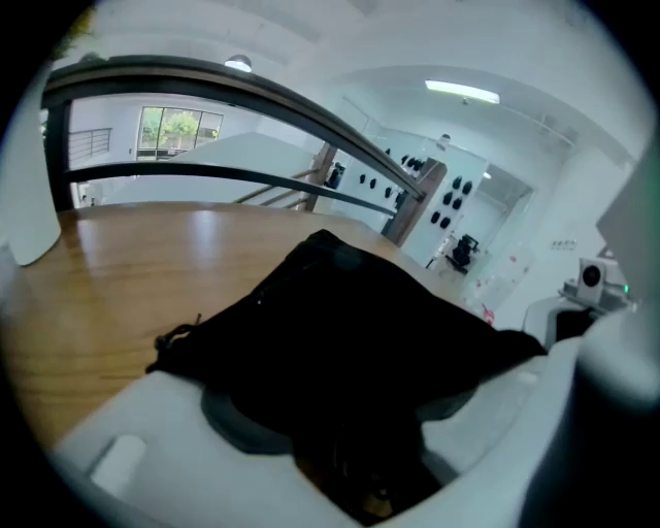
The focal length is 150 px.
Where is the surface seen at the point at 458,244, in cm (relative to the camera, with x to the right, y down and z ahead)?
(325.3, -45.3, 350.5)

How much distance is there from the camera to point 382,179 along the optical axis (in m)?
3.138

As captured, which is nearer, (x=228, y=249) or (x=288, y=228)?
(x=228, y=249)

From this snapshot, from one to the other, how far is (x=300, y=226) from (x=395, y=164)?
577 millimetres

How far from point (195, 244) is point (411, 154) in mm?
3793

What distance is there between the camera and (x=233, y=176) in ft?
1.070

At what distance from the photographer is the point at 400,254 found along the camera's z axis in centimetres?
46.9

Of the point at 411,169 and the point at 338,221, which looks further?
the point at 411,169

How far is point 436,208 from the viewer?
2.590 meters

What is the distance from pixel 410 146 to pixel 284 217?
3682 mm

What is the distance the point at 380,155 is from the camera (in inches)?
20.84

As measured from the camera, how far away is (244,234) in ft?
0.755

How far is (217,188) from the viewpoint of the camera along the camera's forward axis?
1.247 metres

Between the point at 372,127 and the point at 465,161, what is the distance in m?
2.104

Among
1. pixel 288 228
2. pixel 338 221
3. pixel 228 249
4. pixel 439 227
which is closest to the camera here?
pixel 228 249

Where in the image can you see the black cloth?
(351, 310)

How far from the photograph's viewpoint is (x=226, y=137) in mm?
1109

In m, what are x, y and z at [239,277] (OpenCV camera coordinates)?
(-0.110, 0.018, 0.161)
